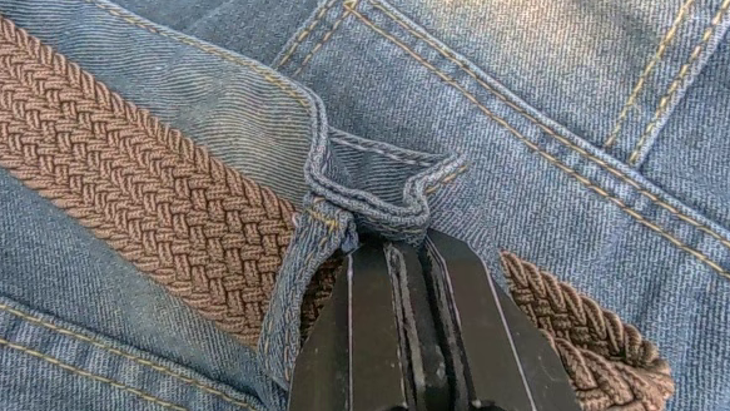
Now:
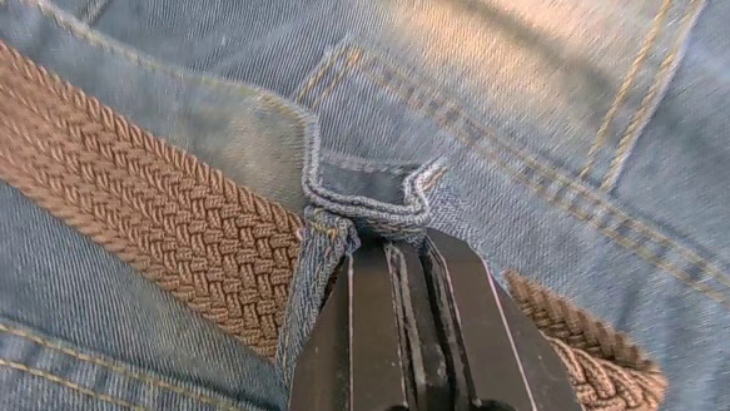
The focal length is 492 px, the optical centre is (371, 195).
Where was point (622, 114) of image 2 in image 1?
[664, 70]
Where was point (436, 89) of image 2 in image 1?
[443, 41]
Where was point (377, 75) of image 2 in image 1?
[377, 24]
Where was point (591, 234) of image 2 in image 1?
[613, 215]
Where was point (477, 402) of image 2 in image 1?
on the gripper
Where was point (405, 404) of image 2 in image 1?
on the gripper
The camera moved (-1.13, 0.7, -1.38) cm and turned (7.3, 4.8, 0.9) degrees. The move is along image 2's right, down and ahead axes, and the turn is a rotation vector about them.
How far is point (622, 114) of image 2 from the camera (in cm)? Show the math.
Match in image 1: (664, 70)
Lens distortion: small
With the camera's turn undone = (664, 70) rotated by (-7.3, -4.8, -0.9) degrees = (603, 135)
Disparity in y = 135 - 114 = 21 px
Pixels from centre = 135 - 195 = -60 px
Depth = (focal length * move down - pixels from centre * move ahead) / disparity = (492 * 0.7 - (-60) * (-1.38)) / 21 = (344.4 - 82.8) / 21 = 261.6 / 21 = 12.5 cm
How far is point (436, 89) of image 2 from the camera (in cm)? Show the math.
Match in image 1: (443, 41)
Lens distortion: small
With the camera's turn undone = (443, 41) rotated by (-7.3, -4.8, -0.9) degrees = (398, 108)
Disparity in x = 398 - 436 = -38 px
Pixels from centre = 398 - 371 = 27 px
Depth = (focal length * move right - pixels from centre * move ahead) / disparity = (492 * (-1.13) - 27 * (-1.38)) / (-38) = (-555.96 - (-37.26)) / (-38) = -518.7 / (-38) = 13.7 cm
